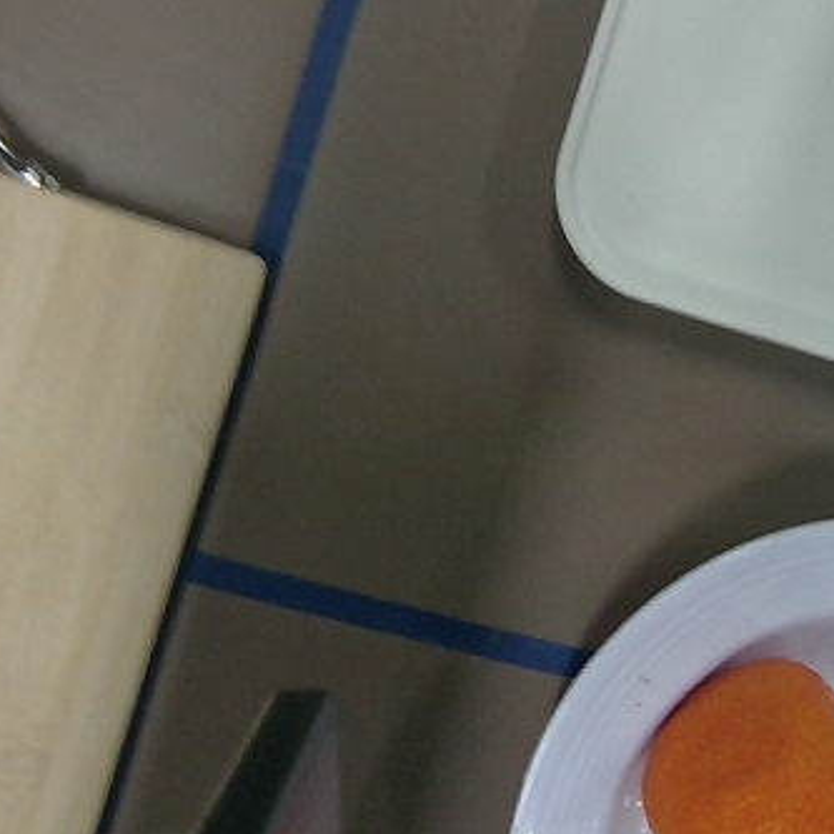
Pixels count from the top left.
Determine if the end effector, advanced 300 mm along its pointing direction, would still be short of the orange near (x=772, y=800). no
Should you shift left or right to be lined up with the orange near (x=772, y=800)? right
